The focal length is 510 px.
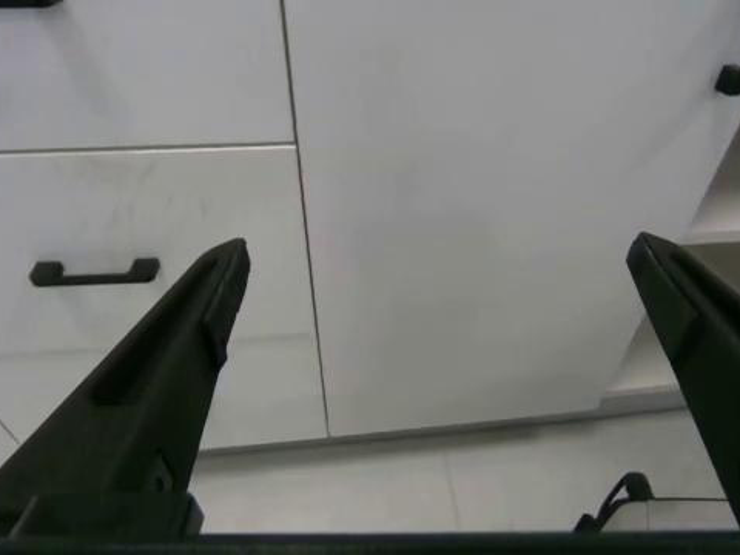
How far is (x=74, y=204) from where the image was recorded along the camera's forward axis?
43.0 cm

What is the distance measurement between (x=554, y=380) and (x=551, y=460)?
18.5cm

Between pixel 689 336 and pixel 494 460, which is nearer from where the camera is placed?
pixel 689 336

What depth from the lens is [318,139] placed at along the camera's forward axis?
402 millimetres

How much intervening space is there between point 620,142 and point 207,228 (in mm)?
365

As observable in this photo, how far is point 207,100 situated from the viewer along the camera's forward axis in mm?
380

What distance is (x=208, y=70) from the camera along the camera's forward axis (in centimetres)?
36.6

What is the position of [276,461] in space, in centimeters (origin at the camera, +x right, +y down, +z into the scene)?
(-13.5, 27.0, 74.5)

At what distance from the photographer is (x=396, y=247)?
1.556 feet

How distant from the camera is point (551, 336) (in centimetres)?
57.5

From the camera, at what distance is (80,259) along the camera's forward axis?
18.32 inches

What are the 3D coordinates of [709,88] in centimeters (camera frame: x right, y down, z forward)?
(28.0, -15.6, 39.8)

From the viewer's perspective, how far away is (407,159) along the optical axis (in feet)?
1.371

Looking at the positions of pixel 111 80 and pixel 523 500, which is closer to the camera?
pixel 111 80

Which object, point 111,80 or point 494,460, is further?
point 494,460

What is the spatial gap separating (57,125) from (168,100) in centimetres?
8.6

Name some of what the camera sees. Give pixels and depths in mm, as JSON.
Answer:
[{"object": "drawers", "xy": [100, 199], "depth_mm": 427}]

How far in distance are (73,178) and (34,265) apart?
10.8cm
